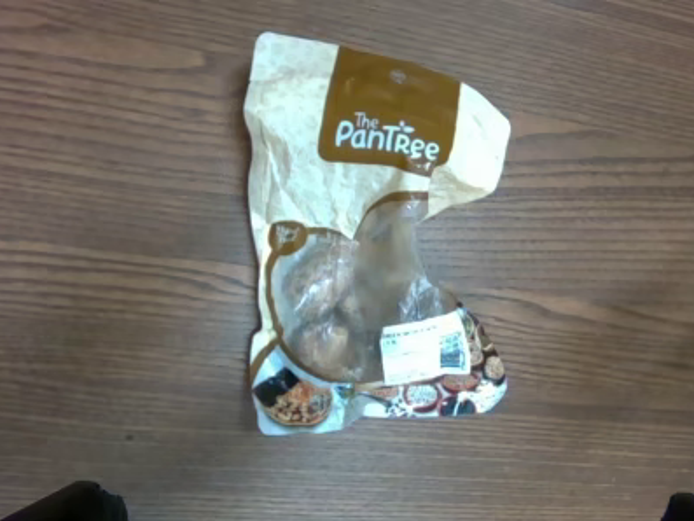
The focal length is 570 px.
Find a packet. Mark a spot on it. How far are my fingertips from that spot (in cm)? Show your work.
Where the fingertips would meet: pixel (379, 517), depth ≈ 9.5 cm
Packet: pixel (376, 137), depth ≈ 29.0 cm
Forward = object depth − fingertip depth = 29.0 − 9.5 = 19.5 cm
Right of the fingertips ≈ -0.4 cm
Down from the fingertips ≈ -12.5 cm
Distance = √(forward² + right² + down²) = √(19.5² + (-0.4)² + (-12.5)²) = 23.2 cm
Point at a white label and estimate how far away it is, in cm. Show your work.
Pixel: (423, 347)
Edge pixels: (381, 355), (465, 341)
Size in the image = √((465 − 381)² + (355 − 341)²) = 85 px
Physical size ≈ 4.7 cm
Depth = focal length × physical size ÷ size in the image = 570 × 4.7 ÷ 85 = 31.5 cm
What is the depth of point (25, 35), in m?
0.31
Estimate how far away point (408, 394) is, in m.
0.32
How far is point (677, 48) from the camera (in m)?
0.41
